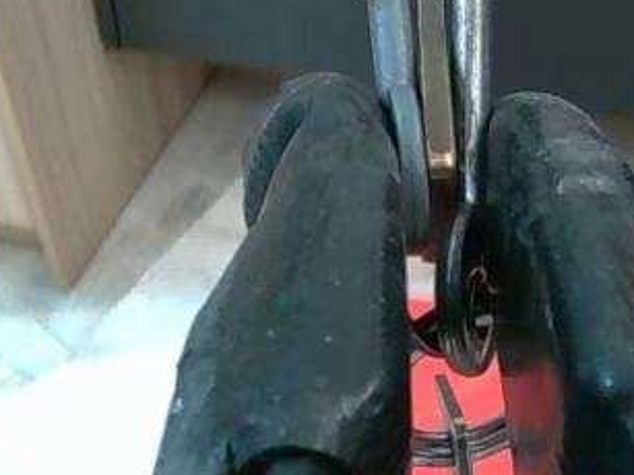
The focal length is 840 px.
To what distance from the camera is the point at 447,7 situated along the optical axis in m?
0.095

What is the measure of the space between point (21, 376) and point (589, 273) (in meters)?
0.885

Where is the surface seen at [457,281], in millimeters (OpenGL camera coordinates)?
(14, -4, -84)

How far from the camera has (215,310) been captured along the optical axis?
64 mm

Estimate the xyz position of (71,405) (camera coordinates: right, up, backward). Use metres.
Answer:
(-0.235, -0.160, -0.853)

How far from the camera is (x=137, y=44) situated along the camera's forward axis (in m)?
0.903

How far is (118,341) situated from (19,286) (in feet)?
0.482

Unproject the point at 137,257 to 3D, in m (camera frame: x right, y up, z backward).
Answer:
(-0.205, -0.021, -0.991)

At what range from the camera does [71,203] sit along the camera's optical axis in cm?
92.0

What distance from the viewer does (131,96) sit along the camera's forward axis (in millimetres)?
997

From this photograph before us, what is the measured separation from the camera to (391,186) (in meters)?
0.074

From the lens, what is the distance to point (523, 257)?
6.9cm

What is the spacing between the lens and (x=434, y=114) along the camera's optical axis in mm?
91

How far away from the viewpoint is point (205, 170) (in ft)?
3.617
